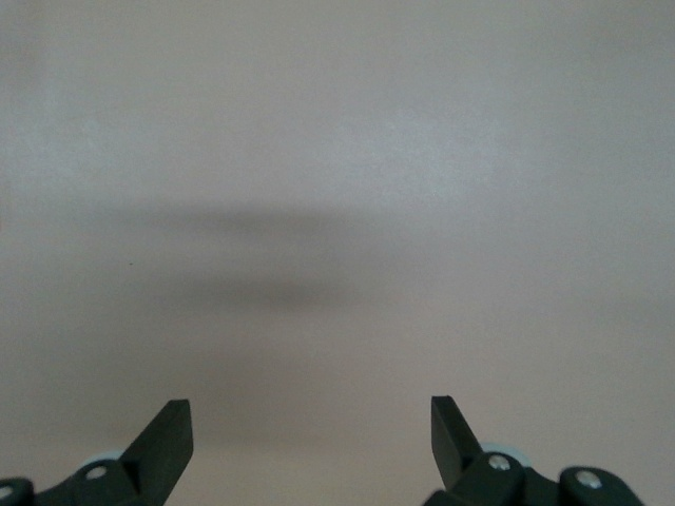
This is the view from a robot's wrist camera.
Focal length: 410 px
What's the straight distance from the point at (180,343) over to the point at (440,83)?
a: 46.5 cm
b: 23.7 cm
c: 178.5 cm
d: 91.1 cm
a
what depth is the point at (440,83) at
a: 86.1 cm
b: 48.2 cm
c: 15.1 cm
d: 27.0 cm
b
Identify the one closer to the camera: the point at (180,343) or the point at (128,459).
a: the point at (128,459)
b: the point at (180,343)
a
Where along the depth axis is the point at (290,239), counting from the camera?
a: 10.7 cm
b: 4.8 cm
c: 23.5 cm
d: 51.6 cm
d
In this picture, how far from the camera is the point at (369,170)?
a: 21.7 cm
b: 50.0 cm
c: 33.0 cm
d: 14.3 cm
b
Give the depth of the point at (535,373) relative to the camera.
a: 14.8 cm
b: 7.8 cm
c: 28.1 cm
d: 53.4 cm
d
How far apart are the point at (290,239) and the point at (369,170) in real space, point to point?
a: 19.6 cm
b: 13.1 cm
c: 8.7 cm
b
